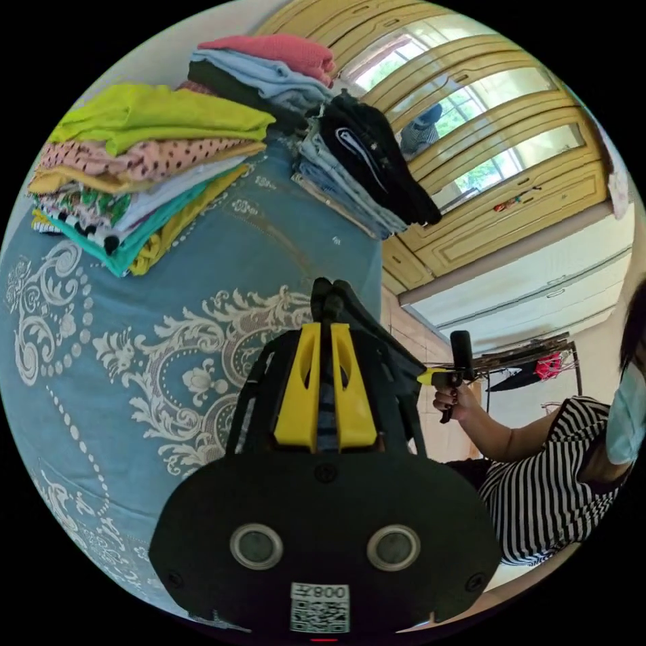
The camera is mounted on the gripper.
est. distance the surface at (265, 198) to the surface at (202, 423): 40cm
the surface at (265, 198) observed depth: 33cm
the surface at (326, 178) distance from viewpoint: 37cm
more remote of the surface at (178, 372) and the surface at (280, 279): The surface at (280, 279)
